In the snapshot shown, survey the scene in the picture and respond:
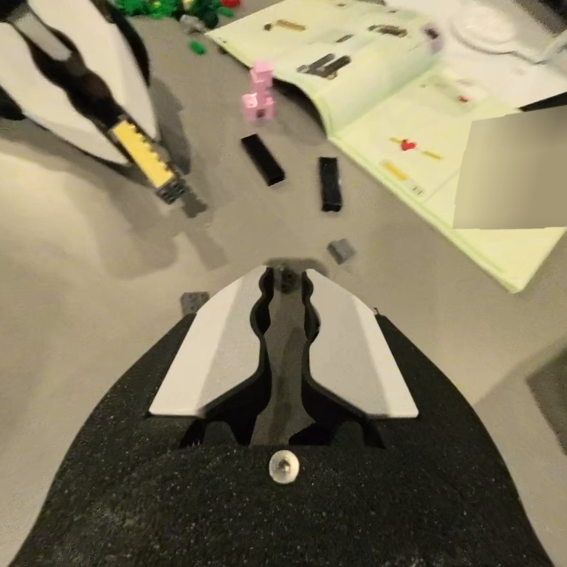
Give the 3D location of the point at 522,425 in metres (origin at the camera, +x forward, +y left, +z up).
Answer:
(0.161, -0.155, -0.092)

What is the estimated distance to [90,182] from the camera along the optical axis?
8.11 inches

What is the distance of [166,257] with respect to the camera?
18.8cm

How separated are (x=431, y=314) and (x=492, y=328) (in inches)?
1.79

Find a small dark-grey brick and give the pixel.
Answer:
(287, 279)

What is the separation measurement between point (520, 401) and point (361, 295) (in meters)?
0.12

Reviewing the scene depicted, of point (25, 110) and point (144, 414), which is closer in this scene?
point (144, 414)

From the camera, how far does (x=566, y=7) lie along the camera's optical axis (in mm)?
1545

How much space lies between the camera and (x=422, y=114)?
252 millimetres

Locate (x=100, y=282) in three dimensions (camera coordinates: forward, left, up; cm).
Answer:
(17.8, 12.5, 0.0)

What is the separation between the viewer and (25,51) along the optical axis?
143mm

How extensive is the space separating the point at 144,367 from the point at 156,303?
11.2 cm

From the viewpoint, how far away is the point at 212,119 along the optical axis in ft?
0.78

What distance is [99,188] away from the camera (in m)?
0.20

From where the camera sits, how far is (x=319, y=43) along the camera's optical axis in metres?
0.26

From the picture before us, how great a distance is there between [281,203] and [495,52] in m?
0.32

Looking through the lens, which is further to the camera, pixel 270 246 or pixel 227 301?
pixel 270 246
